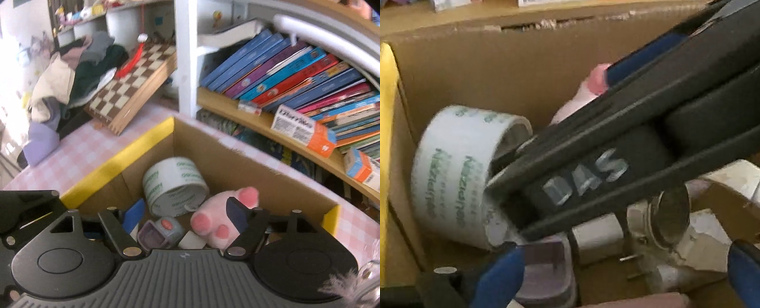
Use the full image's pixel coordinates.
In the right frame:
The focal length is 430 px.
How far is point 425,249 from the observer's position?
239 millimetres

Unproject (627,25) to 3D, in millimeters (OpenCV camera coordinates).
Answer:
(36, -82, 265)

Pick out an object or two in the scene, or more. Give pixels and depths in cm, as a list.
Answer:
- white plug (609,235): 24.6 cm
- tape roll (453,173): 21.6 cm

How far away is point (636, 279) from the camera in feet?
0.819

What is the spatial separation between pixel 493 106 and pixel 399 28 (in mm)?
210

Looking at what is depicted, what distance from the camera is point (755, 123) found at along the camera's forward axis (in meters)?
0.071

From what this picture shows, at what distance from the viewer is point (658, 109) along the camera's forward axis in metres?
0.079

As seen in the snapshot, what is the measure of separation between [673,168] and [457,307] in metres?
0.053

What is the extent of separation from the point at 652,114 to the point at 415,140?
0.231 meters

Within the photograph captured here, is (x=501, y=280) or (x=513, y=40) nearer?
(x=501, y=280)

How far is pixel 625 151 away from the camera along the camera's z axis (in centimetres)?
8.4

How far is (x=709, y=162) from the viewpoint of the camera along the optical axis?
78mm

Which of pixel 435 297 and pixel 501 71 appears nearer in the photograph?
pixel 435 297

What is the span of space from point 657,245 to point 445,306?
0.149 meters

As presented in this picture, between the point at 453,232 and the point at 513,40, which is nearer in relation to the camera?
the point at 453,232

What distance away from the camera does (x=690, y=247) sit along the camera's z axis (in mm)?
216

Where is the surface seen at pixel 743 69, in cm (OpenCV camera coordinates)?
(3.0, -1.5, 6.9)

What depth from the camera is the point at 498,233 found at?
237 millimetres
